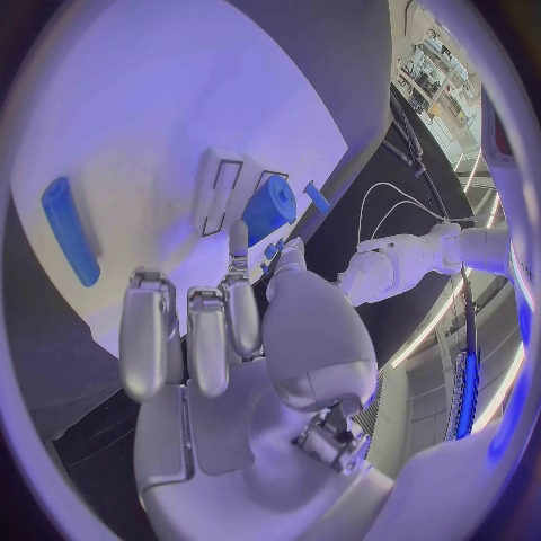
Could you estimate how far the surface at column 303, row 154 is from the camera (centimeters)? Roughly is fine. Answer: Somewhere near 15 centimeters.
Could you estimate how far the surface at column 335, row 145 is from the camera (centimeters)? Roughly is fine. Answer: Somewhere near 19 centimeters.
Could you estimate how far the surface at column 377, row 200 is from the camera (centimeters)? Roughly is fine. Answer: Somewhere near 53 centimeters.
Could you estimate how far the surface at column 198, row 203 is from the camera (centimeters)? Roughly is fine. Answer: Somewhere near 10 centimeters.
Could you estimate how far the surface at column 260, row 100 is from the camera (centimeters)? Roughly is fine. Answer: Somewhere near 7 centimeters.
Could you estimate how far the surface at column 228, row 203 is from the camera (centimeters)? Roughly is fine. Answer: Somewhere near 11 centimeters.
